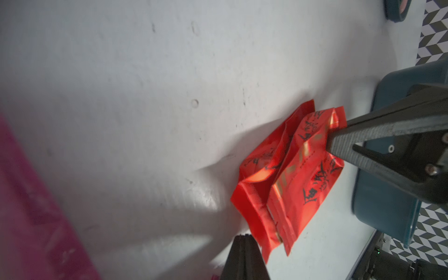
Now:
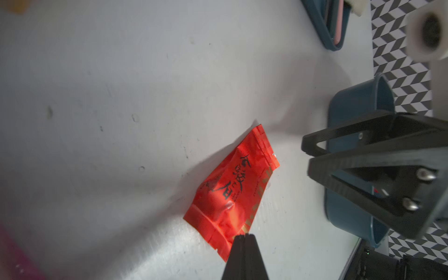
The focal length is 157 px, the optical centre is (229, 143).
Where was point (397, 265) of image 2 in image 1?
[408, 269]
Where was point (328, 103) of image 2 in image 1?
[375, 85]
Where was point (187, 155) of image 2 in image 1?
[244, 102]
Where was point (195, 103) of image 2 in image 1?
[262, 34]
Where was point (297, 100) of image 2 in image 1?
[352, 71]
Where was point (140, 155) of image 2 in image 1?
[195, 84]
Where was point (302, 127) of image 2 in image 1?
[351, 105]
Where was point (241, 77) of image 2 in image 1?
[310, 19]
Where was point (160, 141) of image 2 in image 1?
[219, 72]
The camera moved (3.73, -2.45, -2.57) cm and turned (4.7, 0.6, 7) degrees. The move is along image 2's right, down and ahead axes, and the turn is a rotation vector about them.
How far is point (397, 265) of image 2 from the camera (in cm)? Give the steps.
Match in image 1: (408, 269)
Lens distortion: small, but non-square pixels can throw off triangulation
Depth ≈ 30.9 cm
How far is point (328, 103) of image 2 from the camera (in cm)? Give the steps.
Match in image 1: (375, 85)
Lens distortion: small
With the camera's turn undone = (375, 85) rotated by (-4.7, -0.6, -7) degrees = (361, 83)
Disparity in x = 361 - 328 = 33 px
Pixels from centre = 361 - 229 = 132 px
Depth = (focal length · move right - pixels from centre · move ahead) / disparity = (157 · 3.73 - 132 · (-2.57)) / 33 = (585.61 - (-339.24)) / 33 = 924.85 / 33 = 28.0 cm
